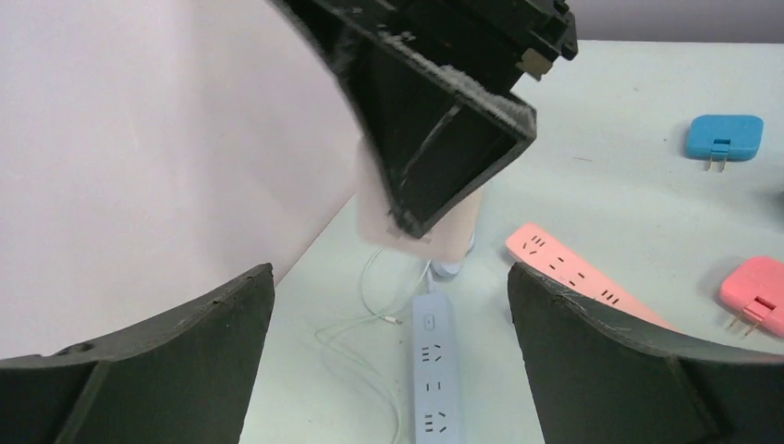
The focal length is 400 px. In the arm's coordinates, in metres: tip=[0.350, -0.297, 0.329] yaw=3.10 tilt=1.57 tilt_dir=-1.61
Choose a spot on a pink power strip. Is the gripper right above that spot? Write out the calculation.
Pink power strip: at (534, 247)
Going straight down, the gripper lands at: (539, 441)
Offset right in the image ≈ 0.043 m
Offset up in the image ≈ 0.191 m
Image right, in the arm's axes = (cos(yaw), sin(yaw)) = (cos(3.10), sin(3.10)) = (-0.999, 0.042)
Image up, in the arm's axes = (-sin(yaw), cos(yaw)) = (-0.042, -0.999)
Move = offset right × image right + offset up × image up = 0.043 × (-0.999, 0.042) + 0.191 × (-0.042, -0.999) = (-0.051, -0.189) m
Goal = tip + move = (0.350, -0.297) + (-0.051, -0.189) = (0.299, -0.486) m
Length of the move = √((-0.051)² + (-0.189)²) = 0.196 m
Lined up (within 0.02 m)? 0.196 ≥ 0.02, so no
